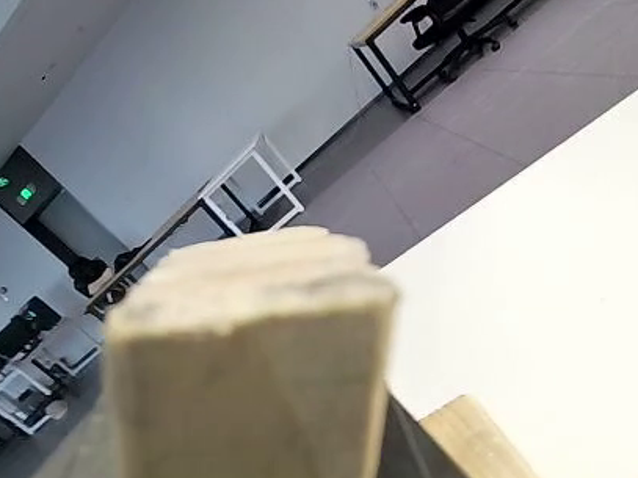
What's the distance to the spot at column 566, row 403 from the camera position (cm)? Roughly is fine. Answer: ~26cm
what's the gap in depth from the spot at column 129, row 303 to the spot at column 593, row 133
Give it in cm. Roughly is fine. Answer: ~38cm
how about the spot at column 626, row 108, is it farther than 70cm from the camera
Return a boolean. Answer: false
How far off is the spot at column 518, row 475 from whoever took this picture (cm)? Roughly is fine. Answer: ~21cm
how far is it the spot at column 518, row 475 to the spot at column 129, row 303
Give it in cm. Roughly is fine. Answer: ~22cm
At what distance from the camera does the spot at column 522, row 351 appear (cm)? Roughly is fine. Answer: ~30cm
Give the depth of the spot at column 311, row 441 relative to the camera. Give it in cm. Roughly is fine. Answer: ~5cm
